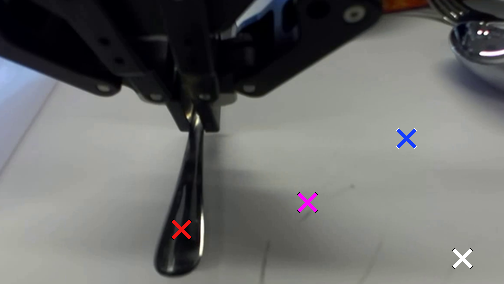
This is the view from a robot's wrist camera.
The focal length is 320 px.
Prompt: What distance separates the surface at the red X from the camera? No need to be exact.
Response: The surface at the red X sits about 14 centimetres away.

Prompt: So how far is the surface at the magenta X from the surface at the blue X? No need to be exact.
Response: Estimated: 7 centimetres.

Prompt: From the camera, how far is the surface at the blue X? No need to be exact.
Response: The camera is 16 centimetres from the surface at the blue X.

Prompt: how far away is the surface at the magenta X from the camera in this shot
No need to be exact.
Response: The surface at the magenta X sits about 15 centimetres away.

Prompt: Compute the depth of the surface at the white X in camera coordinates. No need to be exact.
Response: 12 centimetres or so.

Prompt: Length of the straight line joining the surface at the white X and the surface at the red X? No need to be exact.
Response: Roughly 11 centimetres in a straight line.

